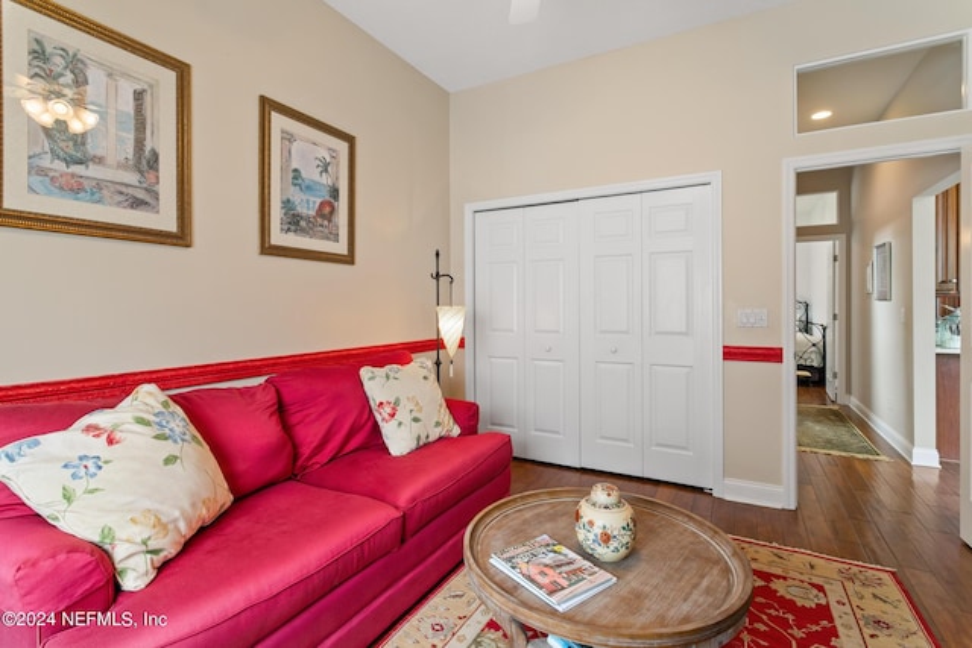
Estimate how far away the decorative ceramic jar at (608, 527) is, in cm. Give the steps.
Opposite edges: (605, 482), (605, 562)
Actual span ~ 22.9 cm
Span in pixels = 562 - 482 = 80 px
Focal length ~ 460 px
Distance from the camera = focal length * actual span / span in pixels = 460 * 22.9 / 80 = 131.7 cm
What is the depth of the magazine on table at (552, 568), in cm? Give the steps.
Opposite edges: (489, 560), (616, 580)
Actual span ~ 34.8 cm
Span in pixels = sqrt((616 - 489)**2 + (580 - 560)**2) = 129 px
Distance from the camera = focal length * actual span / span in pixels = 460 * 34.8 / 129 = 124.1 cm
